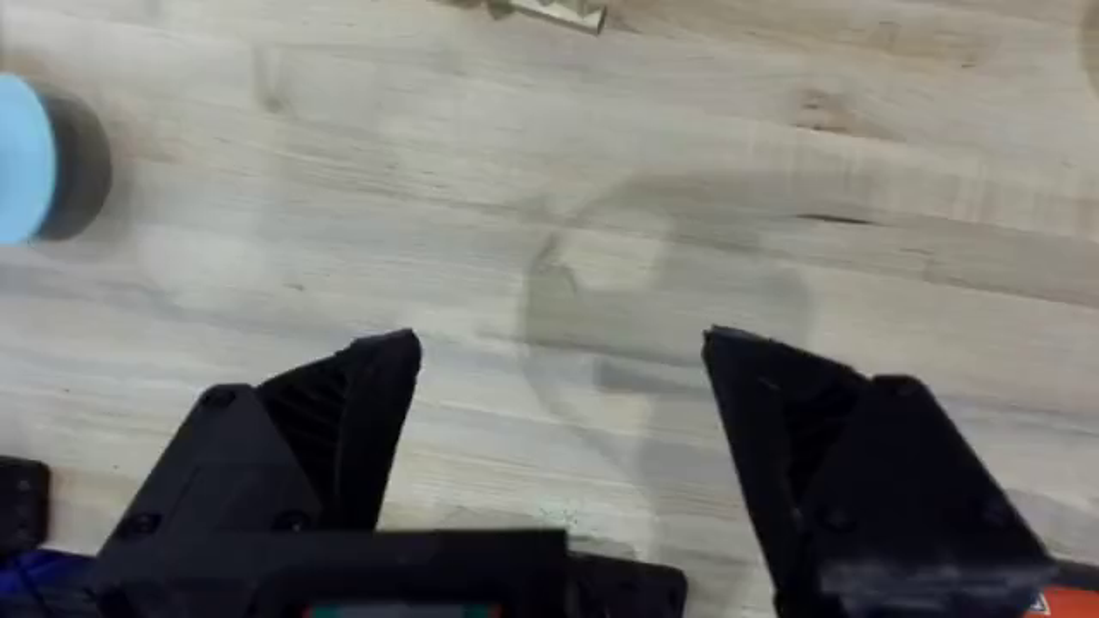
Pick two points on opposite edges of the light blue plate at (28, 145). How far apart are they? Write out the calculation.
Real size: about 10.8 cm
Edge pixels: (29, 86), (29, 239)
Apparent size = 239 - 86 = 153 px
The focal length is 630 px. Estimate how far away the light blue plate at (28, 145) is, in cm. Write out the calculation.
Depth = focal length * real size / apparent size = 630 * 10.8 / 153 = 44.5 cm
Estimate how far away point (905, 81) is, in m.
0.426
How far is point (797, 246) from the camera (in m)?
0.443
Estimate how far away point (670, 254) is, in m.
0.447
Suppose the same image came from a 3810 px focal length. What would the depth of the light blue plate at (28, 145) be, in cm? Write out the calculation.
Depth = focal length * real size / apparent size = 3810 * 10.8 / 153 = 268.9 cm
